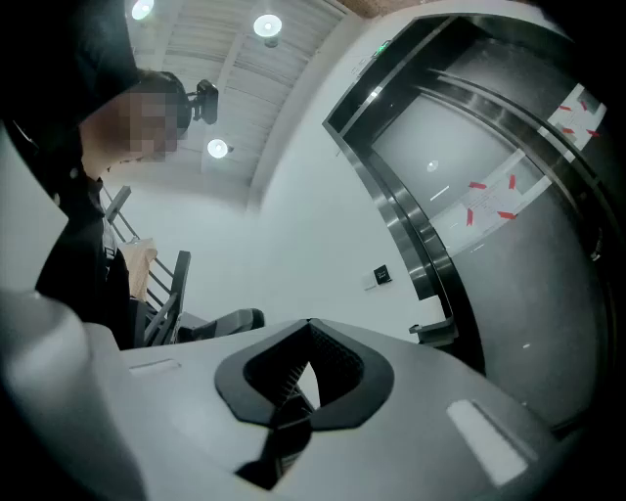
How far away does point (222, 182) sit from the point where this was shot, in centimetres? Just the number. 454.2
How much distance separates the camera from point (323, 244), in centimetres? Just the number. 136.8
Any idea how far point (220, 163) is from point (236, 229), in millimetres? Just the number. 2679
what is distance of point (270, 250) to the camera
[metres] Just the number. 2.671
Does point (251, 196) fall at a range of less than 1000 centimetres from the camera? Yes
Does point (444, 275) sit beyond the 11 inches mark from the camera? Yes
